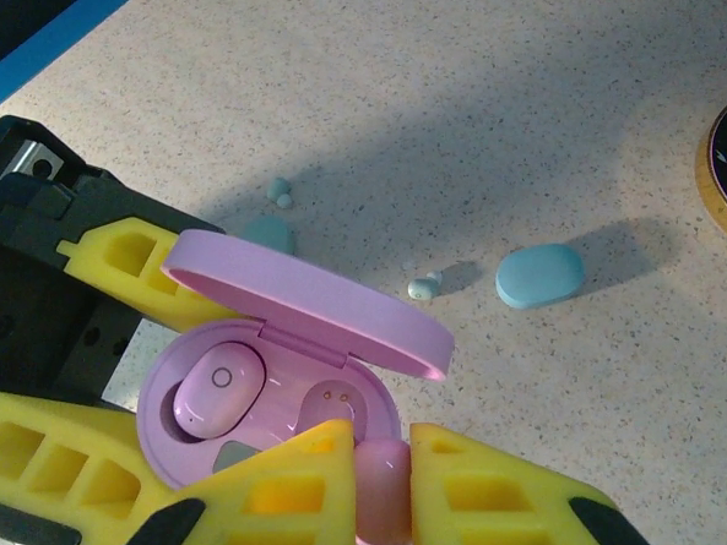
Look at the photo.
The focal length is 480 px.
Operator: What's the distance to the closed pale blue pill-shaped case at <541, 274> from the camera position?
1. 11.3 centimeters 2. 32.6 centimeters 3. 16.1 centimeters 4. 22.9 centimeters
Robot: 2
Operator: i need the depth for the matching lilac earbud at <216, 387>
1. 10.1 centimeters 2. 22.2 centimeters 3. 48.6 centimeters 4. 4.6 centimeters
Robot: 1
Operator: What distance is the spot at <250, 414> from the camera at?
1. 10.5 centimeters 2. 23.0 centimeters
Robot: 1
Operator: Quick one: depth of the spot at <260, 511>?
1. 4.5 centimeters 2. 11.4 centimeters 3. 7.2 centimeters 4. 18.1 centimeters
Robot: 3
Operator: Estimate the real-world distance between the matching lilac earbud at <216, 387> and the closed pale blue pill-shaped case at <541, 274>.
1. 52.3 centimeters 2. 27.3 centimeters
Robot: 2
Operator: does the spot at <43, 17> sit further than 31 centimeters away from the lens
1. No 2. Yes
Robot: 2
